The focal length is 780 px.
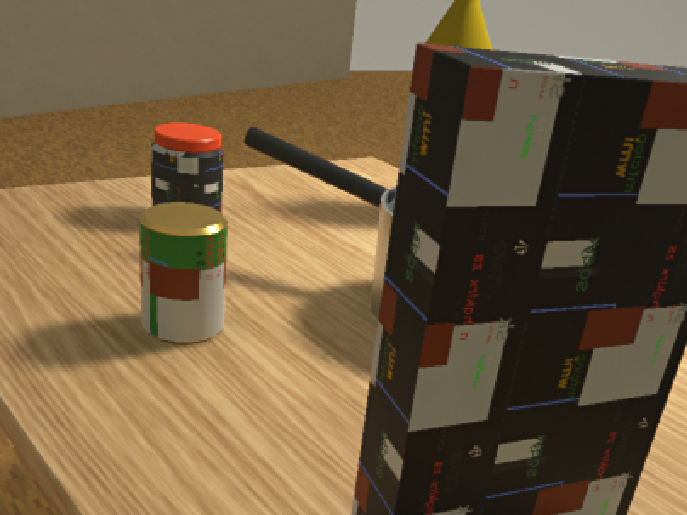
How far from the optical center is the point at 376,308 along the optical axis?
795 millimetres

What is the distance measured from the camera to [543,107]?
14.30 inches

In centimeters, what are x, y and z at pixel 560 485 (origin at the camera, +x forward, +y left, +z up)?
(48.1, -14.1, -14.7)

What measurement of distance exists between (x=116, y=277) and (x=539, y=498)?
0.51m

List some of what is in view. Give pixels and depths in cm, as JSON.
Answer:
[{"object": "can", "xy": [182, 272], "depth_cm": 67.8}, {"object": "jar", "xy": [187, 165], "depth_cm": 92.4}, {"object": "box", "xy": [538, 294], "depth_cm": 40.8}]

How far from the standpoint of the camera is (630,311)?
43.9 cm

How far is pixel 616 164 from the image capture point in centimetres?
39.2

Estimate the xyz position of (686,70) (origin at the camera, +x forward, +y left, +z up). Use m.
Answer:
(0.438, -0.194, 0.105)

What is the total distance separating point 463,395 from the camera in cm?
41.8

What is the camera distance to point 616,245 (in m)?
0.41

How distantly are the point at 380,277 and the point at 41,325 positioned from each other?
315mm

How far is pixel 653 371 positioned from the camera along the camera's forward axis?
0.47m

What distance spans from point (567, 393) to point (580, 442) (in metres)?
0.05

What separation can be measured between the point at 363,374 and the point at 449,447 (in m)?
0.26

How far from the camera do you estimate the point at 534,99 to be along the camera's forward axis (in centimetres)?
36.0
